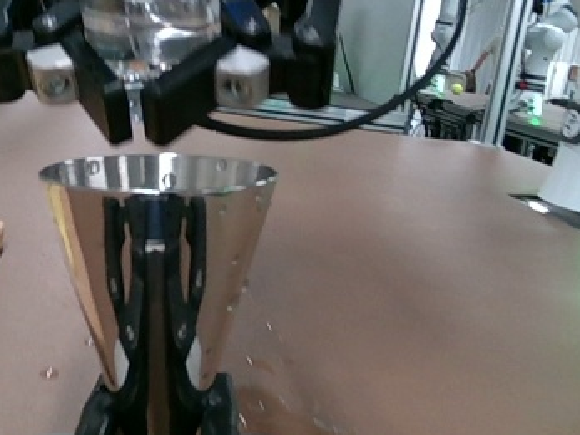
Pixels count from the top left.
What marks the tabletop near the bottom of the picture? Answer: There are small clear droplets and wet patches on it.
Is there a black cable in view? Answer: Yes, there is.
Estimate the camera's range to the point at [517, 419]. Use a full sentence. Answer: The camera's distance to the point at [517, 419] comes out to 14.5in.
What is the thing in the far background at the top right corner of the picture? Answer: It is a white robot arm.
